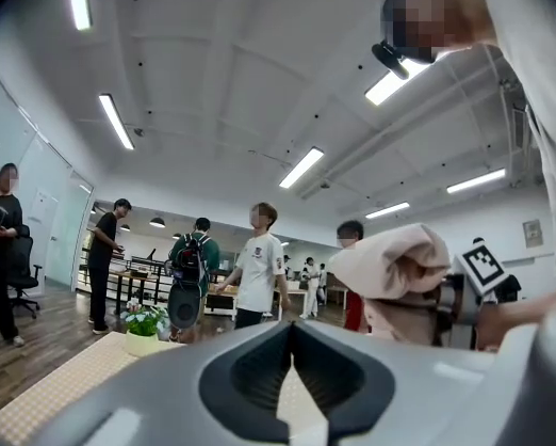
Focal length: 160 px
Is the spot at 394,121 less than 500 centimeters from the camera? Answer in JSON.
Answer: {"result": true}
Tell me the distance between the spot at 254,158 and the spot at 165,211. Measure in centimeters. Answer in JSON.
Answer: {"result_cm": 225.3}
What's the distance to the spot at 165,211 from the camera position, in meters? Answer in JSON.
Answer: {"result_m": 3.104}
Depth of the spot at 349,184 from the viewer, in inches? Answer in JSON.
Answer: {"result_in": 142.7}
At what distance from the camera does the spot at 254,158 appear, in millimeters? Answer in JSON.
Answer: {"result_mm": 3508}
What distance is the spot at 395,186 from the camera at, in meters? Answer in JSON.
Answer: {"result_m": 3.259}
